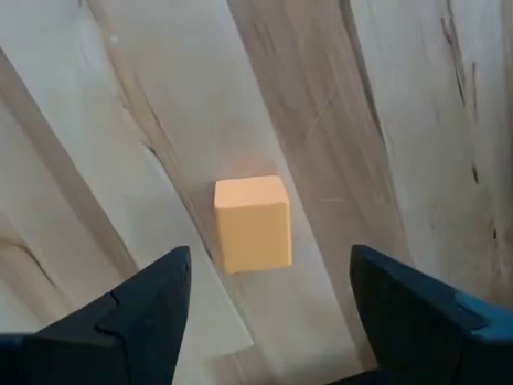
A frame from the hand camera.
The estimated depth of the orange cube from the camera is 0.140 m.
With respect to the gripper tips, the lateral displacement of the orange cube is 0.006 m left.
